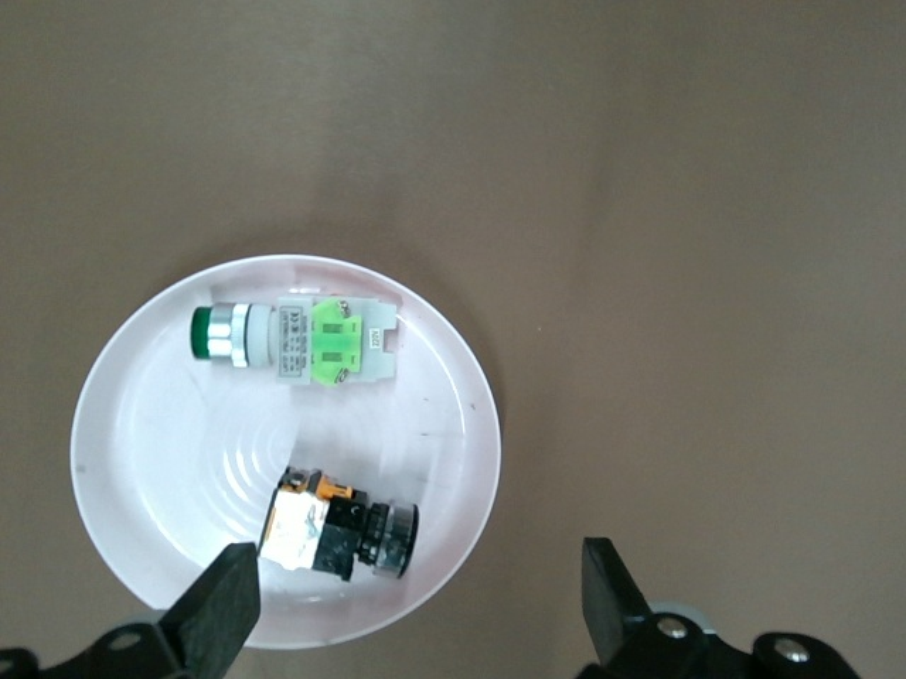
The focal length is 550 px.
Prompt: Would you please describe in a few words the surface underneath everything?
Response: A plain brownish surface

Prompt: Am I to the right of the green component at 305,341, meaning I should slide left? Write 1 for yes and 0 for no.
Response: 1

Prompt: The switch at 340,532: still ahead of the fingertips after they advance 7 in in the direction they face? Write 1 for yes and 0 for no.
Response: 0

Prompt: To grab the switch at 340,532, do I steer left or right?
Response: Left.

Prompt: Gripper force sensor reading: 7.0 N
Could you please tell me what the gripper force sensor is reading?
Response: 7.0 N

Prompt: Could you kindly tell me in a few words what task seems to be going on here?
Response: Handling push-button-like components with a gripper

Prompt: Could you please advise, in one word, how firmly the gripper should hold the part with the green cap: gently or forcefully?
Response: Gently

